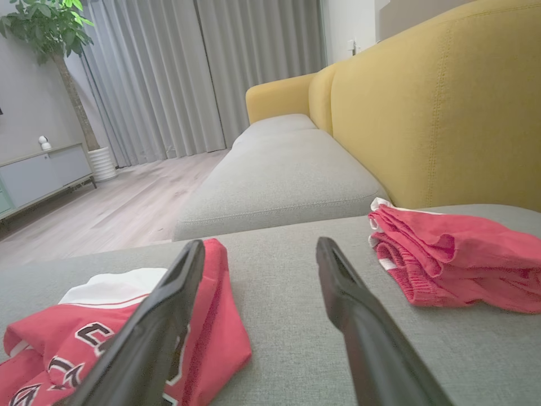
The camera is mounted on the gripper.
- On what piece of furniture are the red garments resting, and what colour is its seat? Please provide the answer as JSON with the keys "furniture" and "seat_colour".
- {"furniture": "sofa", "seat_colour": "grey"}
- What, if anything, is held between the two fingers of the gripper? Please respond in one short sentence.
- The gripper is holding nothing between its open fingers.
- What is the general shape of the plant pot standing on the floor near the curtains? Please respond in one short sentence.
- The plant pot is roughly cylindrical.
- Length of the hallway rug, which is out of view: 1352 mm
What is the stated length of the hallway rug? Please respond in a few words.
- 1352 mm
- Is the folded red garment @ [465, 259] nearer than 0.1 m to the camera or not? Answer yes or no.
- no
